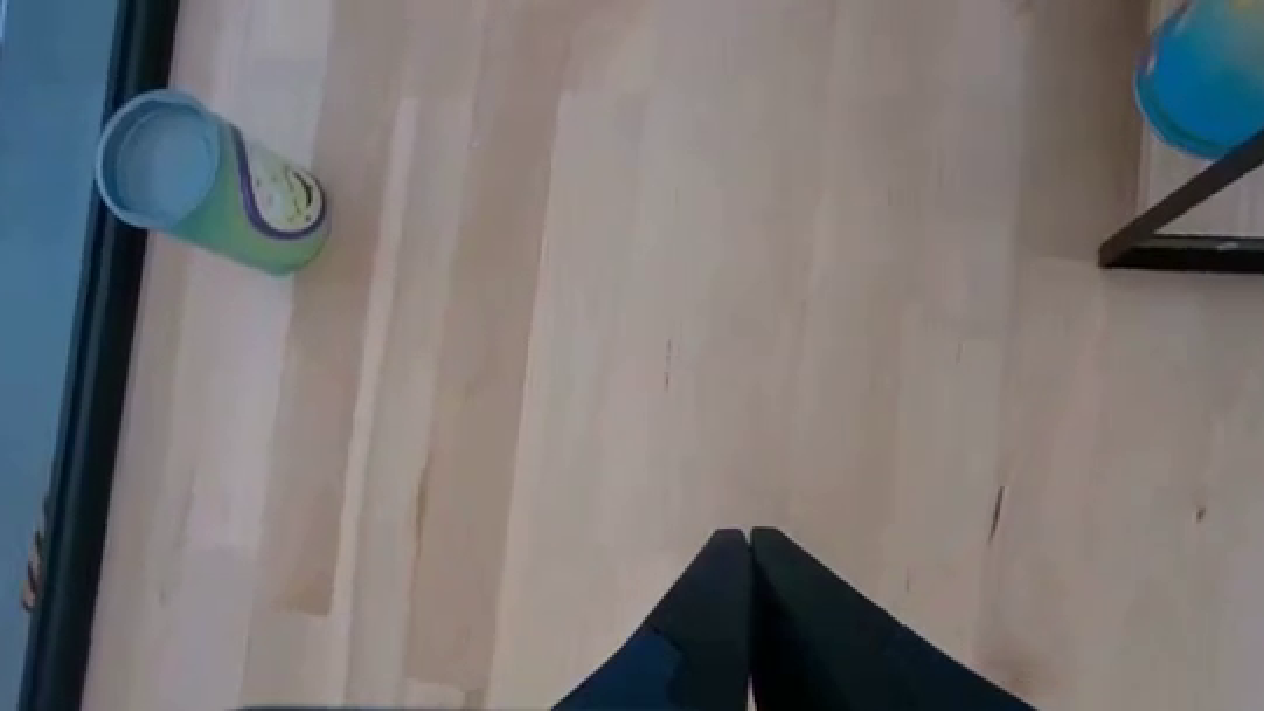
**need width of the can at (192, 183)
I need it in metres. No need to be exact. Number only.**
0.06

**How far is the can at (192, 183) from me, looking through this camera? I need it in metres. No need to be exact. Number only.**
0.35

